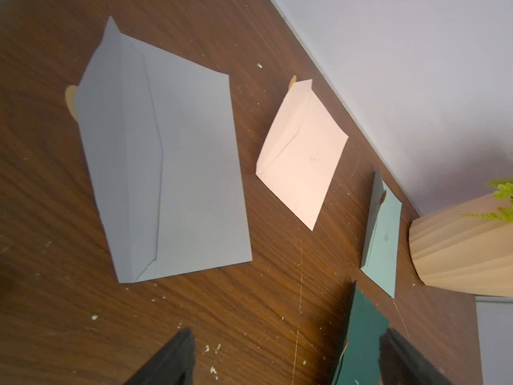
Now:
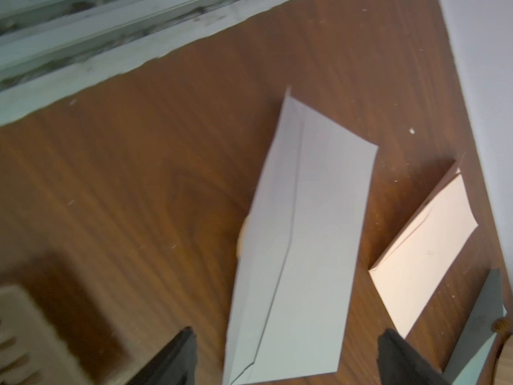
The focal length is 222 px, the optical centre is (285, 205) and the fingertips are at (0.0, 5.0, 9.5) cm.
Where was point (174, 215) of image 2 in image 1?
[17, 130]
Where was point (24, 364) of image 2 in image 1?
out of view
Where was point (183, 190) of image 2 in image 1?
[22, 109]
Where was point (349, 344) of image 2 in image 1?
[257, 237]
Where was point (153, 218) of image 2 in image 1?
out of view
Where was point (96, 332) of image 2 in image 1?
out of view
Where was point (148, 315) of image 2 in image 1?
[10, 222]
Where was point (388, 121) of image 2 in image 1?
[234, 57]
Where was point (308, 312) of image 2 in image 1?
[204, 211]
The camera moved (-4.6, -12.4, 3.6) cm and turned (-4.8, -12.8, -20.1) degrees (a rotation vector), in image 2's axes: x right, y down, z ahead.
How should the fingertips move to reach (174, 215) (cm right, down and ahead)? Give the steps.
Same point in image 1: (17, 130)
Lens distortion: small
Corrected for the turn = (17, 130) rotated by (4.8, 12.8, 20.1) degrees = (141, 58)
Disparity in y = 58 - 215 = -157 px
Pixels from centre = 58 - 205 = -147 px
Depth = (focal length × move down - pixels from centre × move ahead) / disparity = (222 × (-12.4) - (-147) × 3.6) / (-157) = (-2752.8 - (-529.2)) / (-157) = -2223.6 / (-157) = 14.2 cm
Right of the camera = (x - centre x) × depth / focal length = (174 - 285) × 14.2 / 222 = -7.1 cm
Down from the camera = (y - centre y) × depth / focal length = (215 - 205) × 14.2 / 222 = 0.6 cm
Offset = (right, down, depth) - fingertips = (-7.1, 0.6, 14.2) - (0.0, 5.0, 9.5) = (-7.1, -4.4, 4.7) cm
Between the fingers? no
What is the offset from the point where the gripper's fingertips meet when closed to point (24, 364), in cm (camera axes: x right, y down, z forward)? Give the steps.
Same point in image 1: out of view, so can't triangulate
Estimated depth ≈ 10.4 cm
Right of the camera ≈ -12.3 cm
Down from the camera ≈ 6.9 cm
Offset = (right, down, depth) - fingertips = (-12.3, 6.9, 10.4) - (0.0, 5.0, 9.5) = (-12.3, 1.9, 0.9) cm
Between the fingers? no
